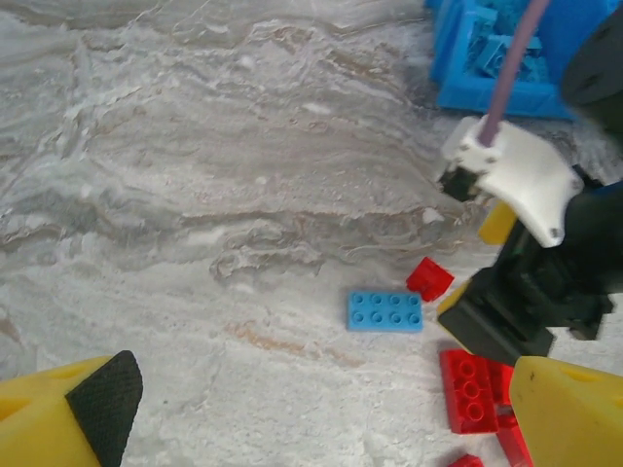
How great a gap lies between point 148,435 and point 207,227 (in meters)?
0.185

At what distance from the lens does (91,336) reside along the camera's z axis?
0.330m

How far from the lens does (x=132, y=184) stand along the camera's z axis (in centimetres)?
39.1

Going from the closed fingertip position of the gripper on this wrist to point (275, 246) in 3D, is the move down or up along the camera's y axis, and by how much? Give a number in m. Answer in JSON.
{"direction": "up", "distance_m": 0.023}

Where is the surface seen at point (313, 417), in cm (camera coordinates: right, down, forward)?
(-0.2, 15.1, 31.3)

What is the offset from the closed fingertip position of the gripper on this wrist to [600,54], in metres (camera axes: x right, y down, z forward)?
(0.103, -0.101, 0.045)

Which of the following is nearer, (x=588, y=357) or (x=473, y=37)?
(x=588, y=357)

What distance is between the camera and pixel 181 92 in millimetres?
443

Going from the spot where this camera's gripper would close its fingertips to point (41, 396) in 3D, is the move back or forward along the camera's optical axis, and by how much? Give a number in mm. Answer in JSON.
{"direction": "back", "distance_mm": 23}

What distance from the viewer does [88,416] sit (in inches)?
2.95

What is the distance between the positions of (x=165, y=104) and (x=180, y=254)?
0.614ft

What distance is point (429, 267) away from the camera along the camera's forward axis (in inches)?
13.33

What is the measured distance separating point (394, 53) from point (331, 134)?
0.154 meters

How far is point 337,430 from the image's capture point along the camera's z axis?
0.309 meters

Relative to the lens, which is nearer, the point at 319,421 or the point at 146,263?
the point at 319,421

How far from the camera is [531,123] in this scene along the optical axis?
447mm

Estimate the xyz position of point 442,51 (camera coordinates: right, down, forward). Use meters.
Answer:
(0.140, -0.203, 0.421)

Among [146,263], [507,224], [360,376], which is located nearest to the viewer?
[507,224]

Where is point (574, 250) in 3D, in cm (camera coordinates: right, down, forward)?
(13.5, 0.9, 19.8)

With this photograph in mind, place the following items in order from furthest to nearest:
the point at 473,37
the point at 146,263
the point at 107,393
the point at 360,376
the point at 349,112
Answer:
1. the point at 473,37
2. the point at 349,112
3. the point at 146,263
4. the point at 360,376
5. the point at 107,393

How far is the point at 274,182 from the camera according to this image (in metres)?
0.400

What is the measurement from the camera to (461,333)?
0.242 metres

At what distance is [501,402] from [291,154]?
0.994 feet

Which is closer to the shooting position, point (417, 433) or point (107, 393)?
point (107, 393)

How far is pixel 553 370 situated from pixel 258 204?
33.4cm

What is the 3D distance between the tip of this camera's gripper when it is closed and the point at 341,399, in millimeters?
249

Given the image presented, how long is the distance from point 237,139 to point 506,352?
1.080ft
